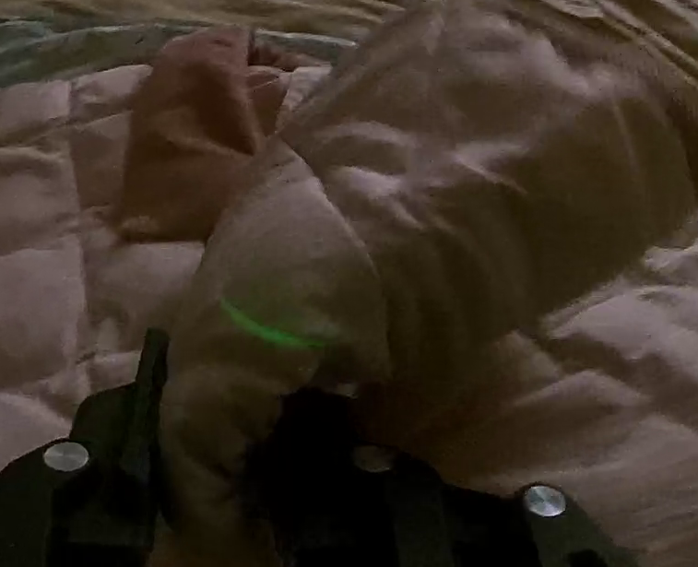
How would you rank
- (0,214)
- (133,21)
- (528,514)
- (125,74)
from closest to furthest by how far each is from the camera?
(528,514) < (0,214) < (125,74) < (133,21)

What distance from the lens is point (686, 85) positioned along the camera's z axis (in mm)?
371

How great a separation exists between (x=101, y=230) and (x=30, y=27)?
31.6 centimetres

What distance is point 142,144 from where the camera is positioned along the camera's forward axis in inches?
10.07

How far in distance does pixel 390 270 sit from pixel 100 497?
5.8cm

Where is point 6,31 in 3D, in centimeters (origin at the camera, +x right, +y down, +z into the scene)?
(-30.1, -22.5, 40.3)

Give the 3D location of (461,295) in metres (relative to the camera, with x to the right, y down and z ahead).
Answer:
(0.020, 0.002, 0.099)

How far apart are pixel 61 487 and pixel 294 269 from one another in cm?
5.0

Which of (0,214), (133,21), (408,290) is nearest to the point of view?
(408,290)

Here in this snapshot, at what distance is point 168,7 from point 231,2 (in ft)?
0.185

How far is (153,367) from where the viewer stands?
103 mm

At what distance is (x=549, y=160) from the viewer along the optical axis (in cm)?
10.9

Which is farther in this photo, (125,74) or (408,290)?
(125,74)

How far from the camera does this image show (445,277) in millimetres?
98

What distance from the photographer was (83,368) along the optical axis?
0.185 m

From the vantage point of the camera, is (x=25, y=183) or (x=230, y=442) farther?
(x=25, y=183)

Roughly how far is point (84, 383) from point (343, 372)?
13.0 cm

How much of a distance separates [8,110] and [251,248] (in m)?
0.271

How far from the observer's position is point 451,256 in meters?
0.099

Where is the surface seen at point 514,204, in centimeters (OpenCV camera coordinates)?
(3.3, -1.4, 10.6)

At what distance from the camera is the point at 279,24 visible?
0.409 metres

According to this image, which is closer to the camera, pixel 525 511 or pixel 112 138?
pixel 525 511

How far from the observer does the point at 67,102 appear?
28.3cm
